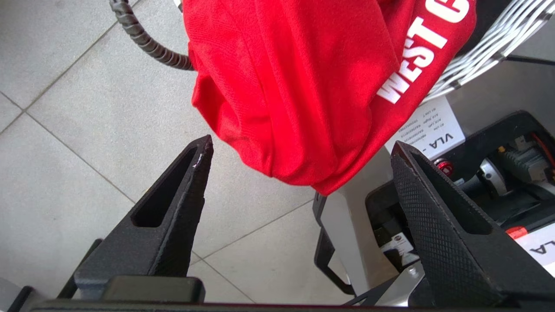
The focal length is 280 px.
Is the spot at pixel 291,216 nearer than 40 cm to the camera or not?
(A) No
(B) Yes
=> A
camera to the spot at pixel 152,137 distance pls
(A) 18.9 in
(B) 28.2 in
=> B
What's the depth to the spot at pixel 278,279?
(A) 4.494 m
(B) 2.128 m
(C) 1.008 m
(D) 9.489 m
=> C
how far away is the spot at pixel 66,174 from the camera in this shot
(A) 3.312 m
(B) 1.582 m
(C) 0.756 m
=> C
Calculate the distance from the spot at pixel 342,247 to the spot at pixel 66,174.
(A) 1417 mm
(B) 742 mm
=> B
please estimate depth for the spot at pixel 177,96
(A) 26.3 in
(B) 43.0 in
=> A
